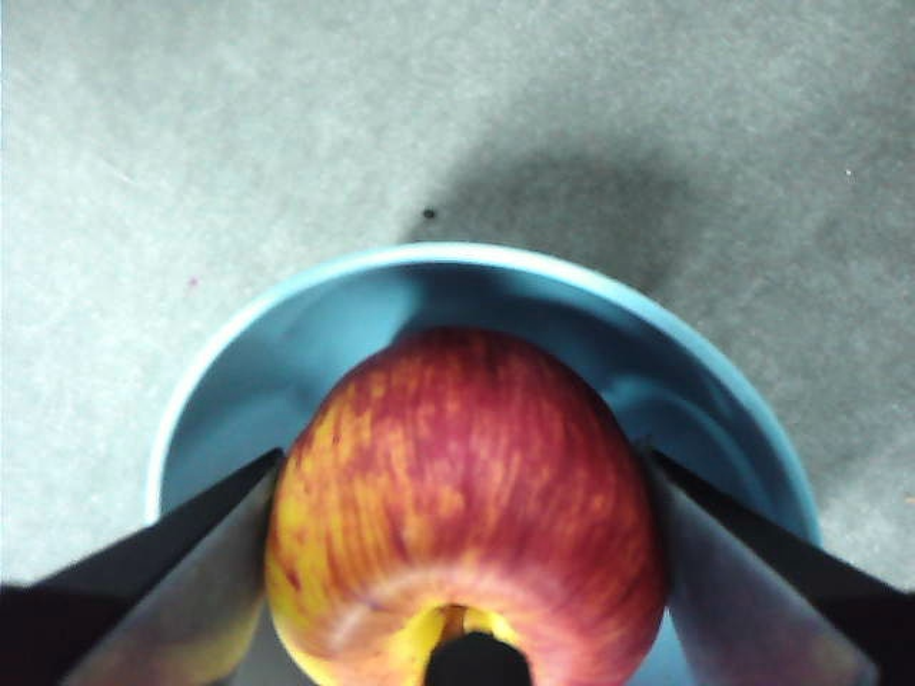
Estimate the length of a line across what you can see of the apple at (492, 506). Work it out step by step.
True span ≈ 6.3 cm
Edges: (273, 506), (649, 506)
Span in pixels = 649 − 273 = 376 px
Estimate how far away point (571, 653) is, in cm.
10.0
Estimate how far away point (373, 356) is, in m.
0.119
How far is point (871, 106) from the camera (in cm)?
13.2
